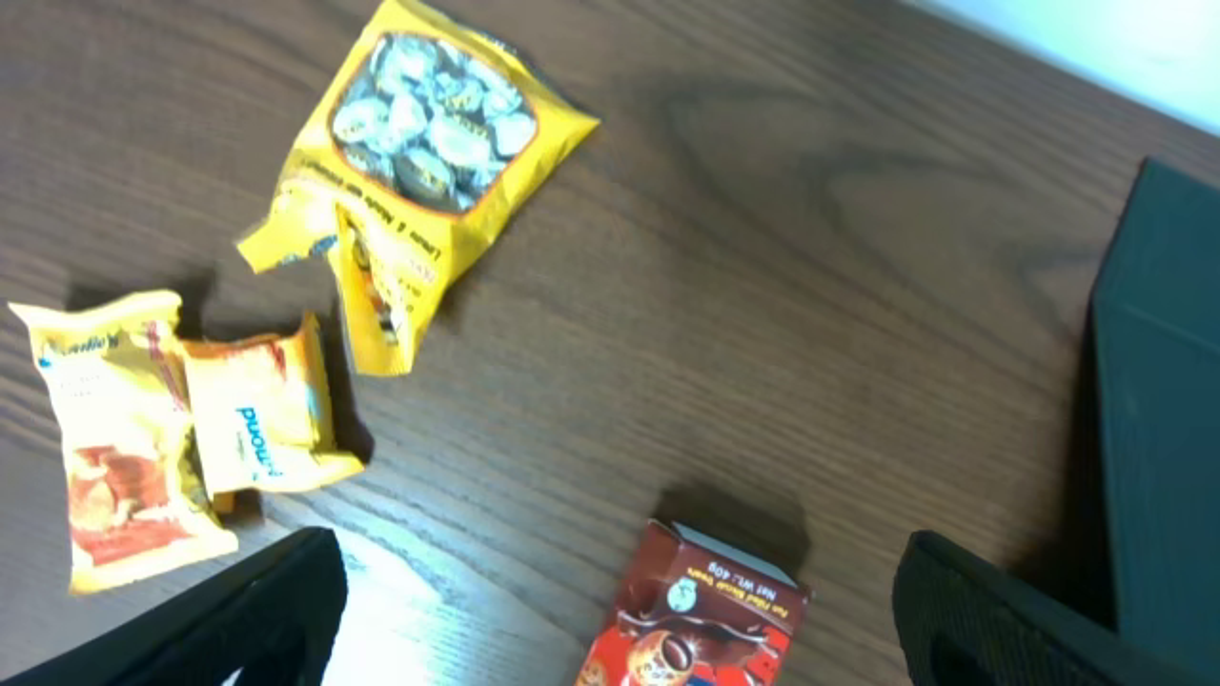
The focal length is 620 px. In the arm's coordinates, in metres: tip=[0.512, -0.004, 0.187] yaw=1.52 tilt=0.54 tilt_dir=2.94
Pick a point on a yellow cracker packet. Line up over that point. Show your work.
Yellow cracker packet: pixel (439, 134)
Where the gripper would land: (573, 446)
Gap right in the picture ≈ -0.060 m
Gap up in the picture ≈ 0.132 m
Picture right, in the arm's axes = (cos(yaw), sin(yaw)) = (cos(1.52), sin(1.52)) = (0.051, 0.999)
Picture up, in the arm's axes = (-sin(yaw), cos(yaw)) = (-0.999, 0.051)
Move = gap right · picture right + gap up · picture up = -0.060 · (0.051, 0.999) + 0.132 · (-0.999, 0.051) = (-0.135, -0.053) m
New position = tip + move = (0.512, -0.004) + (-0.135, -0.053) = (0.377, -0.057) m
Distance to move = √((-0.135)² + (-0.053)²) = 0.145 m
Lined up before the move (within 0.02 m)? 0.145 ≥ 0.02, so no
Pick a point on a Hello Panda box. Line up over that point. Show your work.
Hello Panda box: pixel (706, 618)
Where the gripper would land: (573, 446)
Gap right in the picture ≈ 0.053 m
Gap up in the picture ≈ -0.064 m
Picture right, in the arm's axes = (cos(yaw), sin(yaw)) = (cos(1.52), sin(1.52)) = (0.051, 0.999)
Picture up, in the arm's axes = (-sin(yaw), cos(yaw)) = (-0.999, 0.051)
Move = gap right · picture right + gap up · picture up = 0.053 · (0.051, 0.999) + (-0.064) · (-0.999, 0.051) = (0.067, 0.050) m
New position = tip + move = (0.512, -0.004) + (0.067, 0.050) = (0.579, 0.046) m
Distance to move = √(0.067² + 0.050²) = 0.084 m
Lined up before the move (within 0.02 m)? 0.084 ≥ 0.02, so no
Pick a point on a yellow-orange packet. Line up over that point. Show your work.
Yellow-orange packet: pixel (256, 378)
Where the gripper would land: (573, 446)
Gap right in the picture ≈ -0.133 m
Gap up in the picture ≈ 0.029 m
Picture right, in the arm's axes = (cos(yaw), sin(yaw)) = (cos(1.52), sin(1.52)) = (0.051, 0.999)
Picture up, in the arm's axes = (-sin(yaw), cos(yaw)) = (-0.999, 0.051)
Move = gap right · picture right + gap up · picture up = -0.133 · (0.051, 0.999) + 0.029 · (-0.999, 0.051) = (-0.036, -0.131) m
New position = tip + move = (0.512, -0.004) + (-0.036, -0.131) = (0.476, -0.135) m
Distance to move = √((-0.036)² + (-0.131)²) = 0.136 m
Lined up before the move (within 0.02 m)? 0.136 ≥ 0.02, so no
